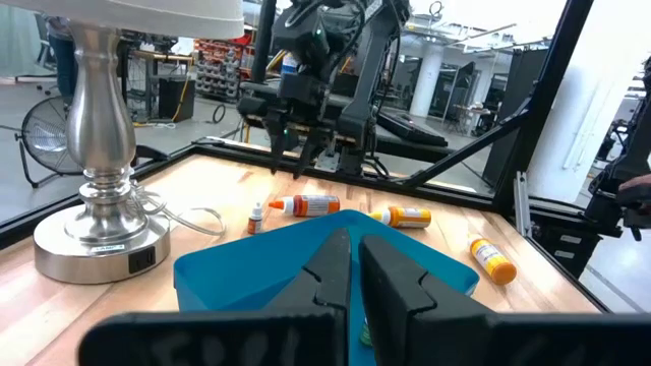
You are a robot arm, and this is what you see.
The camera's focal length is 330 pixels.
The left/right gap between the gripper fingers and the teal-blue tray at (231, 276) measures 10.9 centimetres to the left.
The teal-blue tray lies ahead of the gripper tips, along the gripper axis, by 18.5 centimetres.
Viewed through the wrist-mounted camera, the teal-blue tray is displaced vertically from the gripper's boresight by 14.4 centimetres down.
